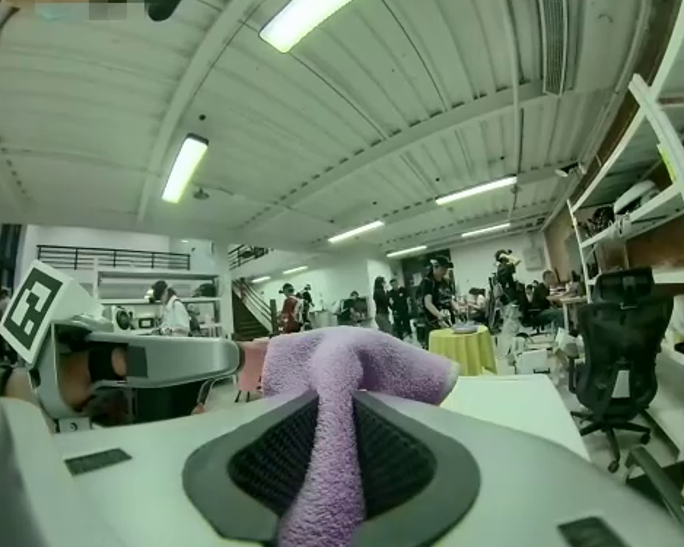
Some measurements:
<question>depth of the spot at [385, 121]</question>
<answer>roughly 210 cm</answer>
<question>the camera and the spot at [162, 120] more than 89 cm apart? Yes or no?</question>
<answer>yes</answer>
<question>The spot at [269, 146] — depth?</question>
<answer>roughly 226 cm</answer>
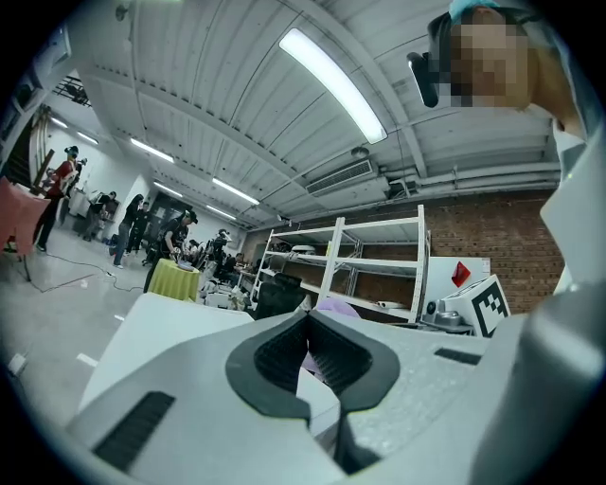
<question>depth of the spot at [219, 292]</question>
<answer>roughly 239 cm</answer>
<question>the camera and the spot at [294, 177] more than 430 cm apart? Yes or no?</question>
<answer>no</answer>
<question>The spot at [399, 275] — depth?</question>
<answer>roughly 169 cm</answer>
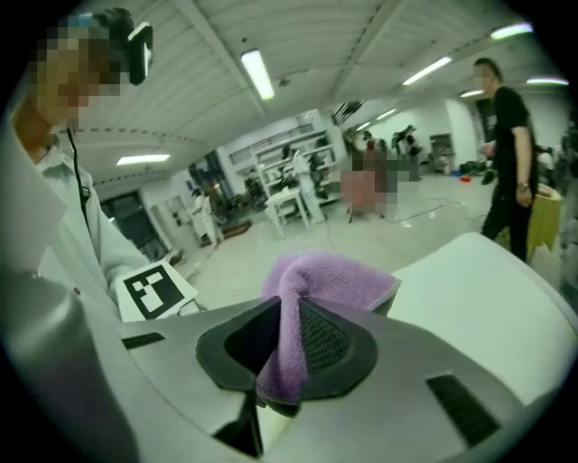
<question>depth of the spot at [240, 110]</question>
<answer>roughly 248 cm</answer>
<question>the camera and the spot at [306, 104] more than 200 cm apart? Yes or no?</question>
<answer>yes</answer>
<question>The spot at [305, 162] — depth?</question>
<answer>roughly 221 cm</answer>
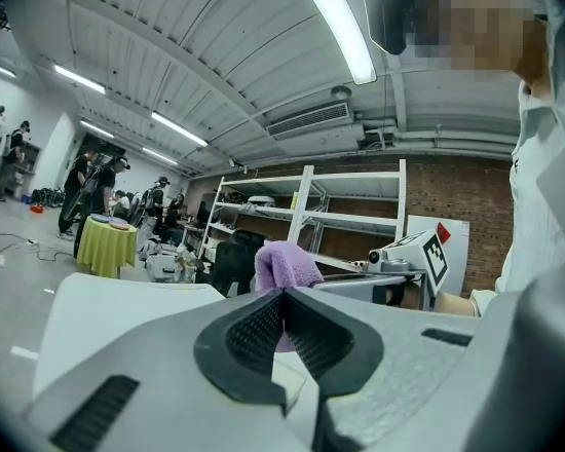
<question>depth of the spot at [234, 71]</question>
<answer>roughly 140 cm</answer>
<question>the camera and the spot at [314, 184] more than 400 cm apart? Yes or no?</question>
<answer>no</answer>
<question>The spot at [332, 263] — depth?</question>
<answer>roughly 141 cm</answer>
